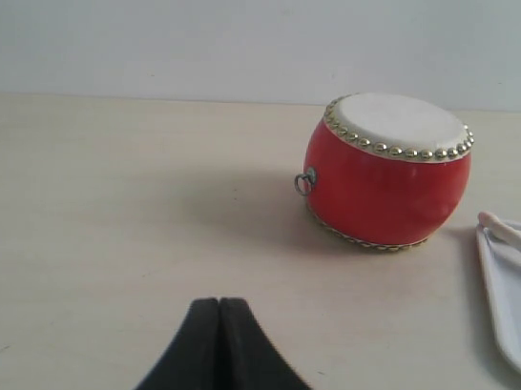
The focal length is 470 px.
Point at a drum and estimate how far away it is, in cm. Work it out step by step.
Location: (382, 180)
Edge pixels: (310, 141), (460, 199)
Span in pixels = √((460 - 310)² + (199 - 141)²) = 161 px
Actual span ≈ 13.3 cm
Distance from the camera = focal length · actual span / span in pixels = 470 · 13.3 / 161 = 38.8 cm
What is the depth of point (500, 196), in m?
0.51
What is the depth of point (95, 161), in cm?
51.3
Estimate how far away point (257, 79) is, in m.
0.65
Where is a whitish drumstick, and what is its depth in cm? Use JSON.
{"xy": [505, 233], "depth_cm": 42.3}
